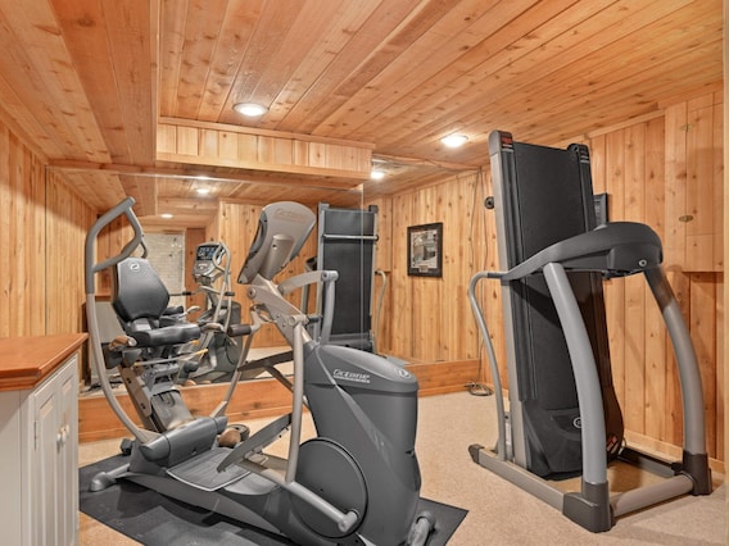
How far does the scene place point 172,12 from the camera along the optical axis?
1.95m

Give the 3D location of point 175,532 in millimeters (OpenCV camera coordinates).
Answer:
(-861, 1181, 2104)

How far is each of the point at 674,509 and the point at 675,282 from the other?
1.38 metres

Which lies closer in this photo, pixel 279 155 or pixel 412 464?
pixel 412 464

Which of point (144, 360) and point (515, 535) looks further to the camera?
point (144, 360)

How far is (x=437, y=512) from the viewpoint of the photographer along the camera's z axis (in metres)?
2.32

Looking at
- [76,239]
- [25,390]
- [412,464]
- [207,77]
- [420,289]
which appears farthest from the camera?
[420,289]

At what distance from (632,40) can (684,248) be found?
1.36m

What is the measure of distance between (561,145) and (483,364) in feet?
7.25

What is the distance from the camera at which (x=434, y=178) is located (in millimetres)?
5154

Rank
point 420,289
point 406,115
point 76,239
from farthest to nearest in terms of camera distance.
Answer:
point 420,289, point 76,239, point 406,115

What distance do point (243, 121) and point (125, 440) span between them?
231 centimetres

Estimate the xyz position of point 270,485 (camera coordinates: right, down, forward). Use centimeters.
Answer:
(-44, 100, 218)

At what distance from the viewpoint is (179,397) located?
2.76 m

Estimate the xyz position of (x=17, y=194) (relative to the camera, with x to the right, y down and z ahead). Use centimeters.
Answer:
(-182, -41, 241)

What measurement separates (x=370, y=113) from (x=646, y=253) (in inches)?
75.7

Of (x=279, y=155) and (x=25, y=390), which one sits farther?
(x=279, y=155)

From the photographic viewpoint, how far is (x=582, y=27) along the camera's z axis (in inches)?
84.8

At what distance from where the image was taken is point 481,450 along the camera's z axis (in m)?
2.93

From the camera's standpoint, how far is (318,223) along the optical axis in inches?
158

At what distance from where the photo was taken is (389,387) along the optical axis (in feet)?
6.06

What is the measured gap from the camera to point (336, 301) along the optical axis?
426 centimetres

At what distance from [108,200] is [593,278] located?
14.0 ft
